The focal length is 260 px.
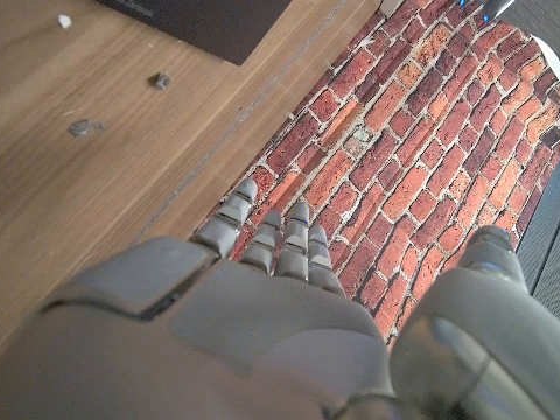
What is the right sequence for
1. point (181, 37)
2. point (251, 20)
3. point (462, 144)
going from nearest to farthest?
point (181, 37) → point (251, 20) → point (462, 144)

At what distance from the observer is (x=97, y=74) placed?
17.5cm

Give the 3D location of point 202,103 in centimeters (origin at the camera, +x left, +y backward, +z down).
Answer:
(8.1, -29.7, -10.6)

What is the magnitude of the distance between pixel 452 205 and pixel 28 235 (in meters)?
0.91

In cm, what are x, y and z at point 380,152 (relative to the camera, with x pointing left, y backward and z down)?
(-30.6, -75.1, -16.1)

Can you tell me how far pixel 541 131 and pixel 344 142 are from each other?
31.24 inches

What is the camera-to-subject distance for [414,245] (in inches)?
29.40

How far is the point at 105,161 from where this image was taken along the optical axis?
0.759 feet

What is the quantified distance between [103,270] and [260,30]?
10.05 inches

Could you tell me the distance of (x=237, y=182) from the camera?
683mm

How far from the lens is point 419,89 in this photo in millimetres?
796

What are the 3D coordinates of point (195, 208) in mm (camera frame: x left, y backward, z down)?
(159, -529, -2)

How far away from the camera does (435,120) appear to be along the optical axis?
0.79m

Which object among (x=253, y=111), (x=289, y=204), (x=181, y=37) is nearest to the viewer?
(x=181, y=37)

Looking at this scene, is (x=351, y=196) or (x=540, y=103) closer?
(x=351, y=196)

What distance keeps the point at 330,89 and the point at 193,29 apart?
2.121 ft

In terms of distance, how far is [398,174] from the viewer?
75.2 centimetres

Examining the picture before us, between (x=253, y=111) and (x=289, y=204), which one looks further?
(x=289, y=204)

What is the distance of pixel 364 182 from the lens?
0.74m

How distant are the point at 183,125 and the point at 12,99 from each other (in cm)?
15.4

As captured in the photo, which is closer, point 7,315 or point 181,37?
point 181,37

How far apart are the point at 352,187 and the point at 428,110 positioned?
0.36 meters

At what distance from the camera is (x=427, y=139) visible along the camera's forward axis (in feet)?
2.54
